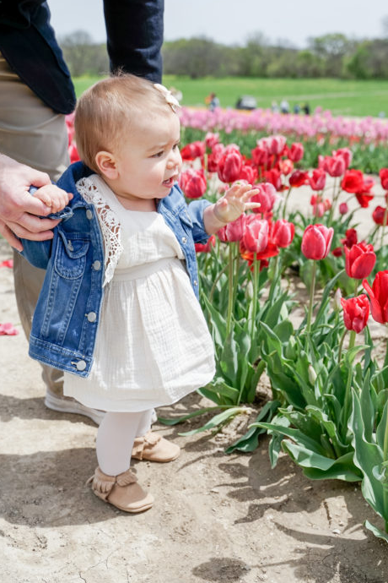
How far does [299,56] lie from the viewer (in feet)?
232

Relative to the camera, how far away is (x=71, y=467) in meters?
2.28

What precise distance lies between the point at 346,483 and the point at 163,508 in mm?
553

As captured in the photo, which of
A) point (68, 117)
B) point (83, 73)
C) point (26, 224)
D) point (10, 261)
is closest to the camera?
point (26, 224)

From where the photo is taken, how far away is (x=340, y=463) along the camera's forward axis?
1973 millimetres

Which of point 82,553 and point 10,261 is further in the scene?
point 10,261

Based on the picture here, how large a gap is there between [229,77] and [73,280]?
67.9m

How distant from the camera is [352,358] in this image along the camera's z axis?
2.11 meters

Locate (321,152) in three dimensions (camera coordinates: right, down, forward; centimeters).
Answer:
(146, -159, 795)

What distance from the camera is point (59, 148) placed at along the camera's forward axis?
245 centimetres

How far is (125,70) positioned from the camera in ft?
7.45

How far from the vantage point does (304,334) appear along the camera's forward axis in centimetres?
237

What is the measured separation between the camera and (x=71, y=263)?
1.76 m

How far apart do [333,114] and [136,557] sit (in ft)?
71.8

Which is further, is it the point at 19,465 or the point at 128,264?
the point at 19,465

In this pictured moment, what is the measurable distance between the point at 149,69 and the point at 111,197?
0.67 m

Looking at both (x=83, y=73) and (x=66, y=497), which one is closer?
(x=66, y=497)

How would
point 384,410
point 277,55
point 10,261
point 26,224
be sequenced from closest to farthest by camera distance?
point 26,224 < point 384,410 < point 10,261 < point 277,55

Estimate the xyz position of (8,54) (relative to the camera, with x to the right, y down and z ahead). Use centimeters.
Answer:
(-59, -74, 219)

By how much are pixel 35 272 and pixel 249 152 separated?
5.26 meters

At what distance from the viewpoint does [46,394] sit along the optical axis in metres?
2.68

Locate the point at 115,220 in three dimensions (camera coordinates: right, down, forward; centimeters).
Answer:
(-20, -18, 177)

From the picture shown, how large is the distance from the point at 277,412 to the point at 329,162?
136 centimetres
